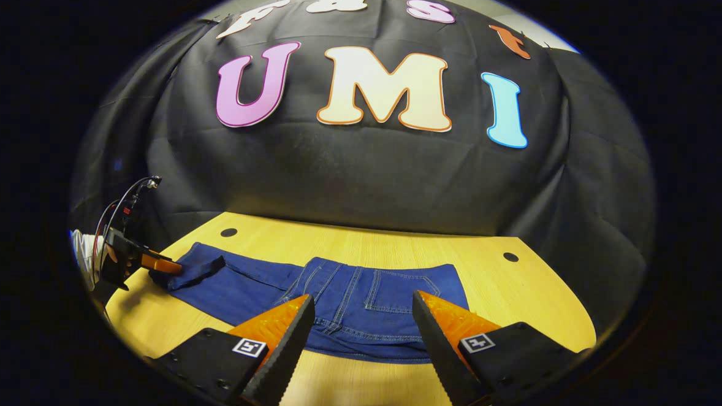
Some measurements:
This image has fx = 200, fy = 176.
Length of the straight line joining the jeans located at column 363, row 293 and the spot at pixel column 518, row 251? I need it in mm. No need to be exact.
536 mm

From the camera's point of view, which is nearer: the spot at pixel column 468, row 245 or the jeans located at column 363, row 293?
the jeans located at column 363, row 293

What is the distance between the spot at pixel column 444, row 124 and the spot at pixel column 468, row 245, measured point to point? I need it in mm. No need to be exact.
404 mm

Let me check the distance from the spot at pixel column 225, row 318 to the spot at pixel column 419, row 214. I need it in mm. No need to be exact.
554 mm

